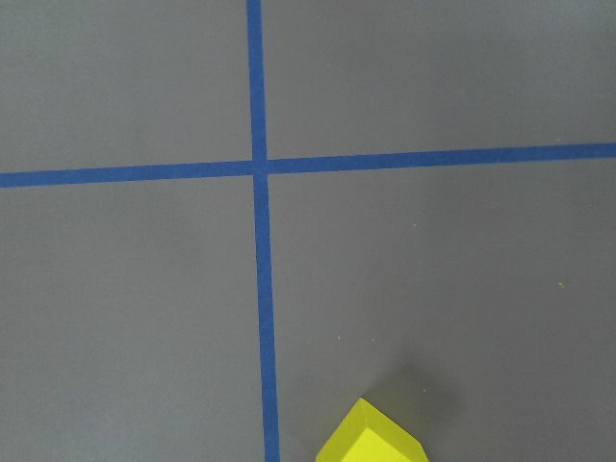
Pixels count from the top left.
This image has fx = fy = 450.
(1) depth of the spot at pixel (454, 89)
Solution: 24.4 cm.
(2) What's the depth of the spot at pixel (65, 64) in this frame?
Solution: 24.6 cm.
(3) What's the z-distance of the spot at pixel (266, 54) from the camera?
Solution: 24.5 cm.
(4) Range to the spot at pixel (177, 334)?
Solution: 24.1 cm.
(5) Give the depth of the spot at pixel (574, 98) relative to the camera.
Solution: 24.3 cm.
